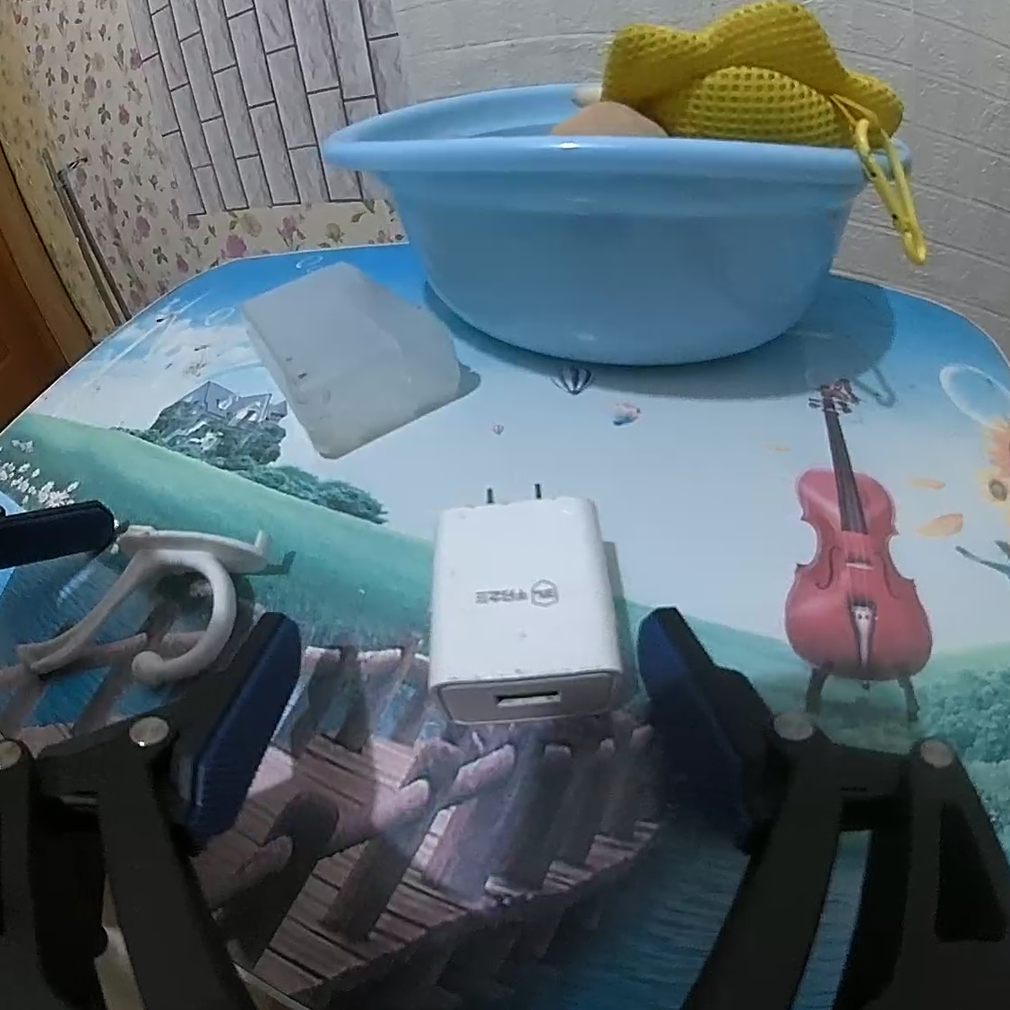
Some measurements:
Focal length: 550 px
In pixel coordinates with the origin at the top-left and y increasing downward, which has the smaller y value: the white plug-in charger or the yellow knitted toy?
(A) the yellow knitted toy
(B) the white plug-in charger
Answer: (A) the yellow knitted toy
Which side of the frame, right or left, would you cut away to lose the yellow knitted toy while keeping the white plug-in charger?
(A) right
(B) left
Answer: (A) right
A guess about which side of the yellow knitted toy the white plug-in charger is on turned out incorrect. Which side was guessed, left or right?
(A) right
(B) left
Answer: (A) right
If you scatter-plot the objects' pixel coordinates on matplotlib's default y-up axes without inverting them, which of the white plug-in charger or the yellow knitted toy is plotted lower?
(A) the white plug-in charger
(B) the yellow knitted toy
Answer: (B) the yellow knitted toy
